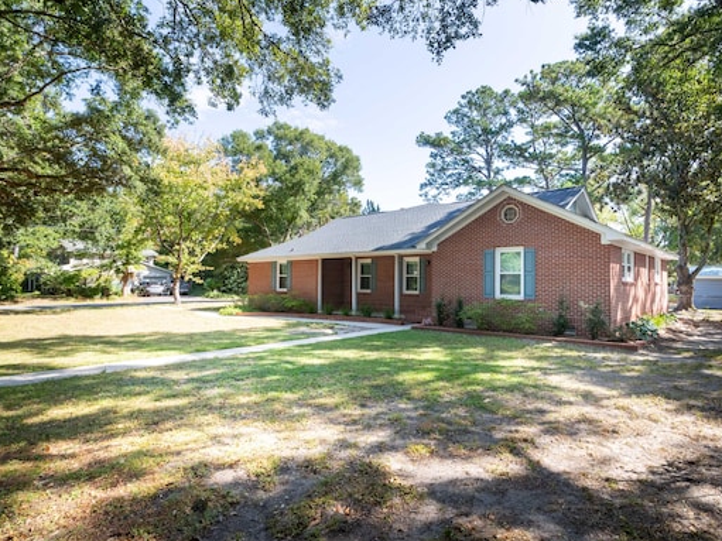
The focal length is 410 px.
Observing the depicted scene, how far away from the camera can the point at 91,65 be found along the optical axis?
32.9ft

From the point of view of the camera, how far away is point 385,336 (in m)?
12.2

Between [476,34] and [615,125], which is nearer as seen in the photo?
[476,34]

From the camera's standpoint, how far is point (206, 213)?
82.0 ft

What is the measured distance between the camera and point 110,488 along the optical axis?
3.39 meters

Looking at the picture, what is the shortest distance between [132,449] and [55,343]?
881cm

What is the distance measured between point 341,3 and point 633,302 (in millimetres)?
12498

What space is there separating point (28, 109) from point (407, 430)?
14579 millimetres

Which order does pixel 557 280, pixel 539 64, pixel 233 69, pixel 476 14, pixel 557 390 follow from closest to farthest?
1. pixel 557 390
2. pixel 476 14
3. pixel 233 69
4. pixel 557 280
5. pixel 539 64

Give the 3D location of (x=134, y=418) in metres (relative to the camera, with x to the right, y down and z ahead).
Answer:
(-2.62, 1.74, 5.06)

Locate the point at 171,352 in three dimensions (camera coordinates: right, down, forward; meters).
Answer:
(-4.19, 1.84, 9.62)

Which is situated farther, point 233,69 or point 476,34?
point 233,69

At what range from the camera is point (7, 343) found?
1111 centimetres

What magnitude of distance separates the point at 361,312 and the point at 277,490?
15.0 metres

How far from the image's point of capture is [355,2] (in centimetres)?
802

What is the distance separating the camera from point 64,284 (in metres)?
32.4

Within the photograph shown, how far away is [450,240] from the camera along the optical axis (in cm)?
1444

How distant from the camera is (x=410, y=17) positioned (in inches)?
309

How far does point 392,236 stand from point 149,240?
1874 centimetres

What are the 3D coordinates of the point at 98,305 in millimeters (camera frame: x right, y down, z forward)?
(-15778, 2142, 26391)

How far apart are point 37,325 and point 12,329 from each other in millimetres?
1280

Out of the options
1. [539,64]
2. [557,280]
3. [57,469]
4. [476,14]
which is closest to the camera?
[57,469]
